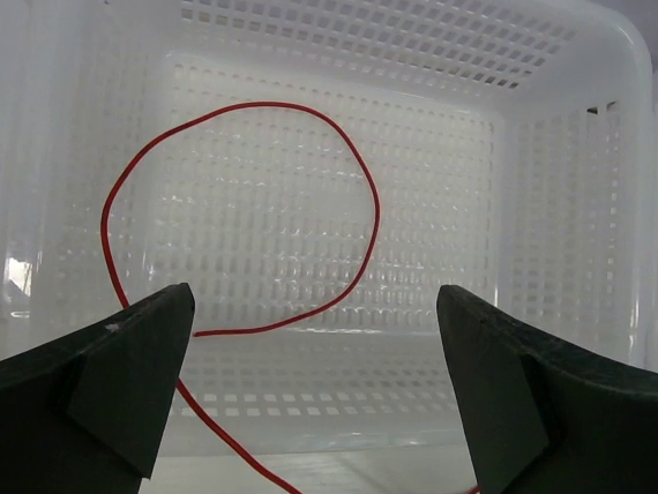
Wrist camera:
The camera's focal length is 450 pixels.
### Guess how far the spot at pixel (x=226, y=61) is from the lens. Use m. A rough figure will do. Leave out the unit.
0.30

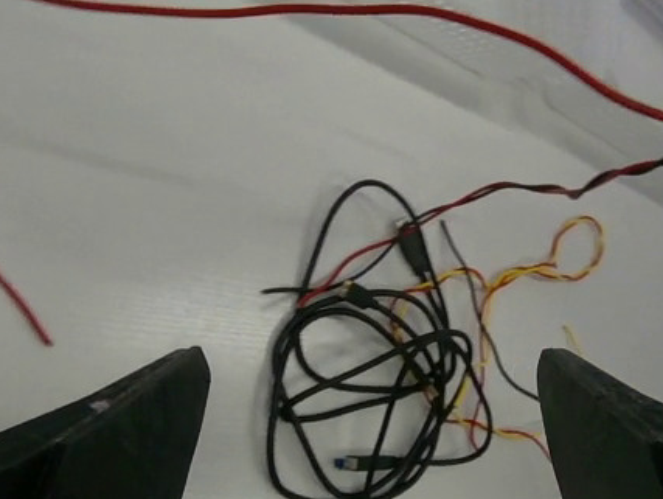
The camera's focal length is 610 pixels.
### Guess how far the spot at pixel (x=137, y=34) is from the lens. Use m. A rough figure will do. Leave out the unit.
0.39

